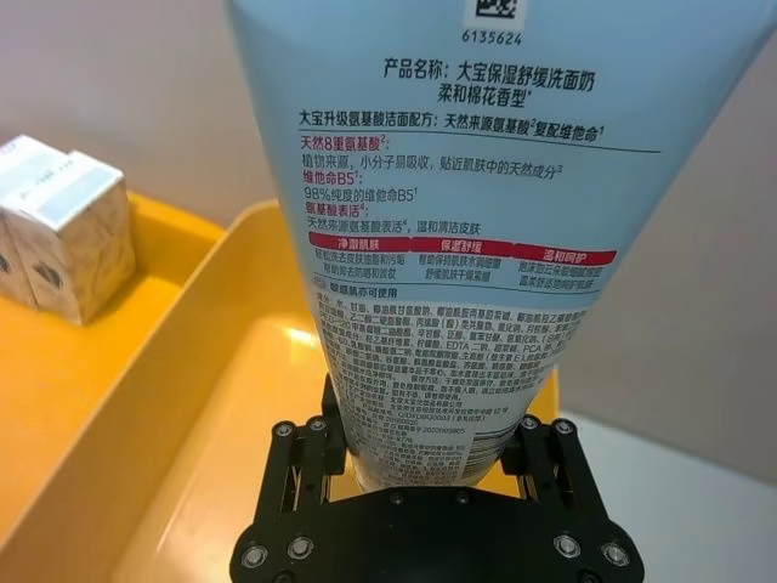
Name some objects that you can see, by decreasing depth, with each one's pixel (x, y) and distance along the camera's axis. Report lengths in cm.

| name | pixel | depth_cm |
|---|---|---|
| yellow plastic bin | [57, 373] | 31.4 |
| small cardboard box | [23, 159] | 28.6 |
| yellow plastic bin | [163, 482] | 28.3 |
| small cardboard box | [71, 231] | 27.4 |

